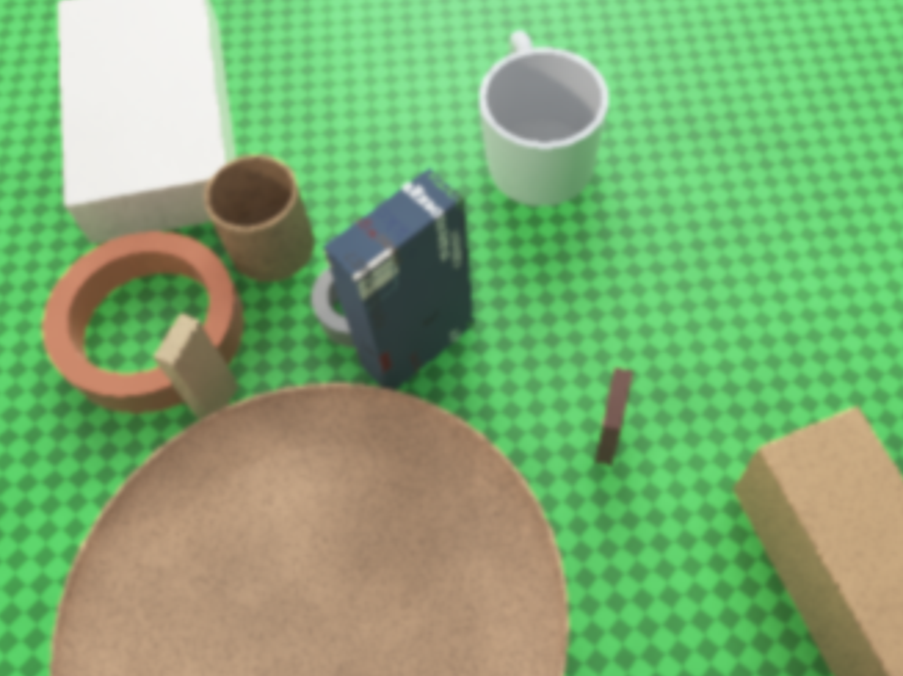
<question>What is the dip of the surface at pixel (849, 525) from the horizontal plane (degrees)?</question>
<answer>0</answer>
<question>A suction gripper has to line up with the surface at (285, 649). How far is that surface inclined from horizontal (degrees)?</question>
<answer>0</answer>
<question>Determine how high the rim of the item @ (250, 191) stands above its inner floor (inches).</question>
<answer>1.9</answer>
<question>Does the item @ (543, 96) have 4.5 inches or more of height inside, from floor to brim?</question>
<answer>no</answer>
